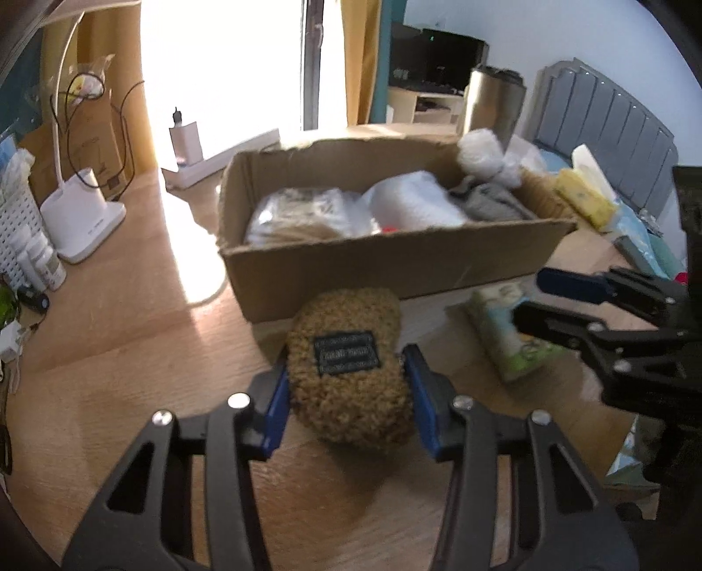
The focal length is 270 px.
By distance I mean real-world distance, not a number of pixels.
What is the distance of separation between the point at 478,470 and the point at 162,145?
130.6 centimetres

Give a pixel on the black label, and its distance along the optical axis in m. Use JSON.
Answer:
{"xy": [349, 369], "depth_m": 0.096}

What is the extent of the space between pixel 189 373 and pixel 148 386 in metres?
0.032

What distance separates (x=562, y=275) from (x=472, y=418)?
134 millimetres

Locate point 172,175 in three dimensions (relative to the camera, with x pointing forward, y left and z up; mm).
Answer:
(269, 225, 139)

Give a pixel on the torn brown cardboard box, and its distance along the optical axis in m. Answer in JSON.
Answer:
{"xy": [395, 262], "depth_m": 0.140}

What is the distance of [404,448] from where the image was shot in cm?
11.8

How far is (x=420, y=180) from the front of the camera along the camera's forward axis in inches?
8.32

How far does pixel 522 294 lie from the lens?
157 millimetres

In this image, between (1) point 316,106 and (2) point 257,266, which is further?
(1) point 316,106

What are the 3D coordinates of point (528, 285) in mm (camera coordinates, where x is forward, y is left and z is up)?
(198, -156, -1)

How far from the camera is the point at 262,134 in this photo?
345mm

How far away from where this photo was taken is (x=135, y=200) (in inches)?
10.42

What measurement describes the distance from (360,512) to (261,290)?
124mm

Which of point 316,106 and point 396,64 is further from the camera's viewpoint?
point 396,64

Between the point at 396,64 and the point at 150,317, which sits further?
the point at 396,64

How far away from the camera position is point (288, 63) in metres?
0.871

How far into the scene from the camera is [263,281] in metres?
0.127

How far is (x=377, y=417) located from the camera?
0.087 metres
